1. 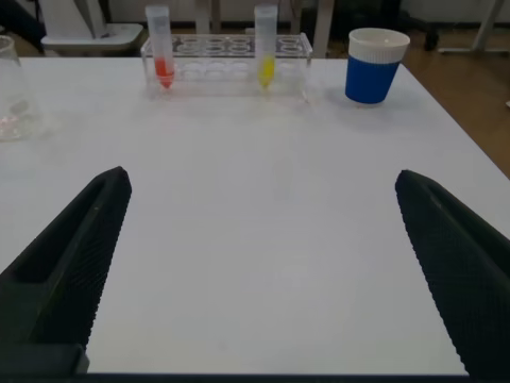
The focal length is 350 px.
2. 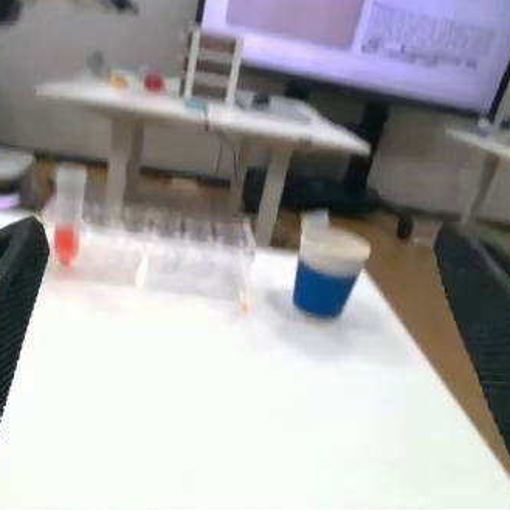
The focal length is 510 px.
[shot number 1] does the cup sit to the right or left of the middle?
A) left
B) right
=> B
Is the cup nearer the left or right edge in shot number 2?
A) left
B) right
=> B
